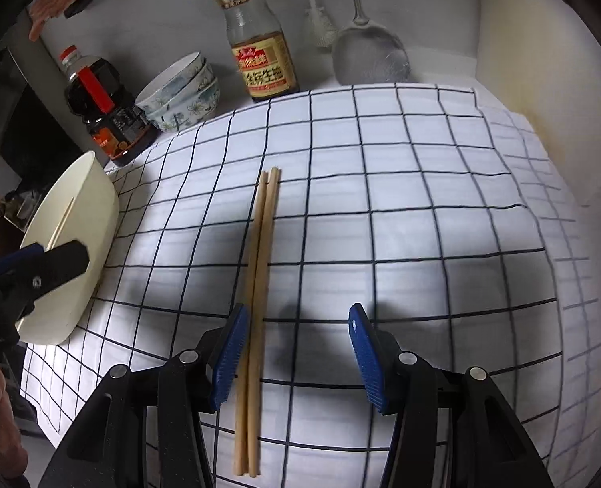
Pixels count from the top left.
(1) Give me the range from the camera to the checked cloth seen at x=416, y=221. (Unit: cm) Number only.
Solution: 16.0
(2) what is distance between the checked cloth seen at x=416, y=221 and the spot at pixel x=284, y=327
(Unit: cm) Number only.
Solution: 11.5
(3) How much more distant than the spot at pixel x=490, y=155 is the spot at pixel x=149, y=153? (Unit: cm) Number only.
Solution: 12.1
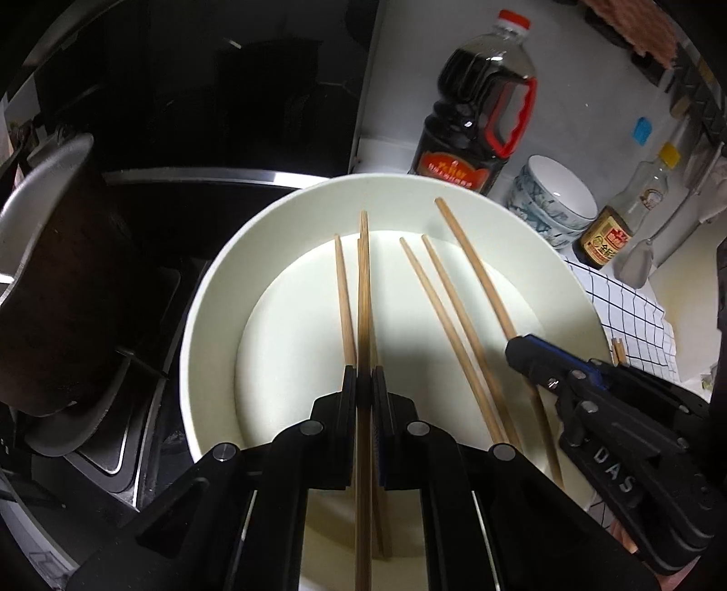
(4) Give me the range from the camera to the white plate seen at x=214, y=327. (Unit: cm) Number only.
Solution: 14.0
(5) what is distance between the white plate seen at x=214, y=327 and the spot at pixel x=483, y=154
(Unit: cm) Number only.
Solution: 27.7
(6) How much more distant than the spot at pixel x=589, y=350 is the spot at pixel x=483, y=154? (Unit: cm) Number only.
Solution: 5.7
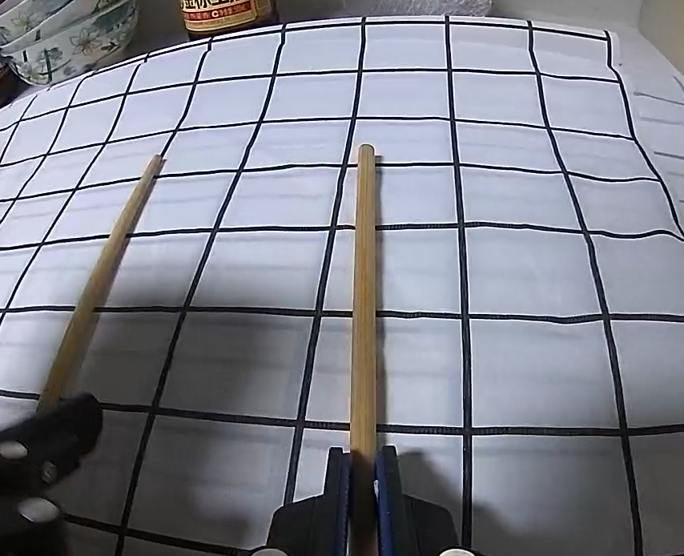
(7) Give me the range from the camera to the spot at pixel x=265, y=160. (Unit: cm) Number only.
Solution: 21.9
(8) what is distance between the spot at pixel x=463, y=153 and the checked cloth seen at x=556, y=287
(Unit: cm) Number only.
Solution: 8.0
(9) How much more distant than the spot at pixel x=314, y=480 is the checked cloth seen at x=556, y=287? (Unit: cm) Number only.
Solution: 3.0
